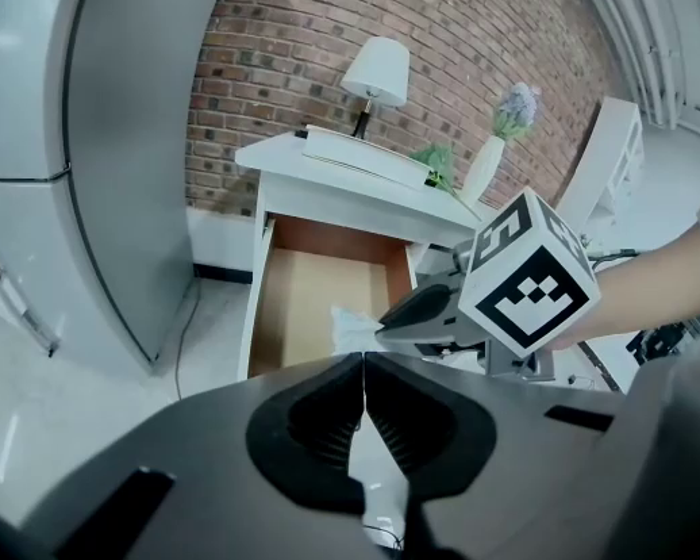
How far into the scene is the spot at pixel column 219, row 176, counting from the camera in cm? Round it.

69 cm

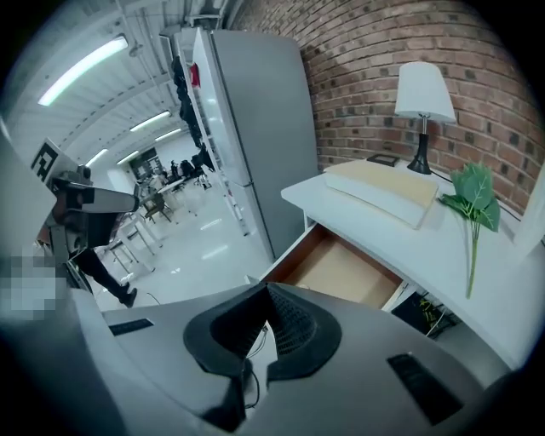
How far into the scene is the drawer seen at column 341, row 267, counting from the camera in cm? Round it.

37 cm

